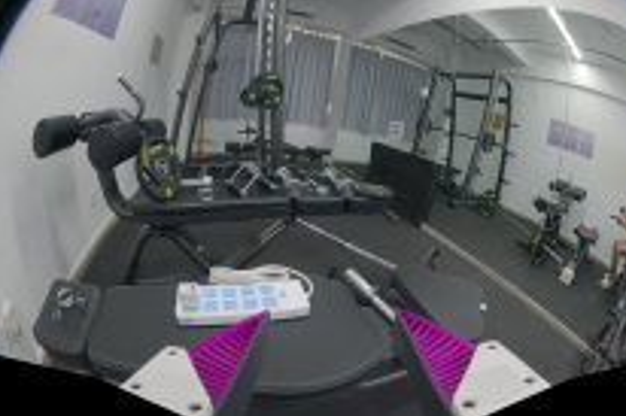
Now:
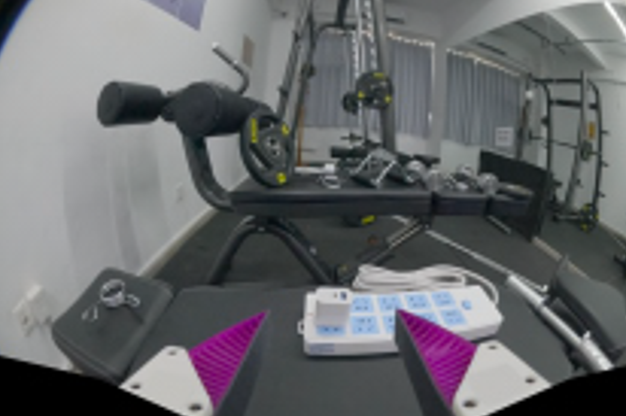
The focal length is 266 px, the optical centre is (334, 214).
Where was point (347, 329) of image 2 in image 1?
[201, 308]
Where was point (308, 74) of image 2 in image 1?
[211, 68]
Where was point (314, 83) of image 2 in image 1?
[217, 76]
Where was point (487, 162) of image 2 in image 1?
[377, 152]
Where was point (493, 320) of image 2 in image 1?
[302, 305]
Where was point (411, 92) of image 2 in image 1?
[311, 84]
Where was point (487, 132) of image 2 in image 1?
[385, 122]
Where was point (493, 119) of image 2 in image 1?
[393, 110]
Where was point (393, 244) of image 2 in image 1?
[264, 240]
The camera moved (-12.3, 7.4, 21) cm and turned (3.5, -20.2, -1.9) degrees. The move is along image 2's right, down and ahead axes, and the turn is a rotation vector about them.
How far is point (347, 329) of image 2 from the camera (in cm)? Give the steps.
Match in image 1: (201, 308)
Lens distortion: too large to triangulate
Depth by eye ≈ 31.9 cm
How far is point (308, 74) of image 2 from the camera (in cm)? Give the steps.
Match in image 1: (211, 68)
Lens distortion: too large to triangulate
Depth by eye ≈ 315.6 cm
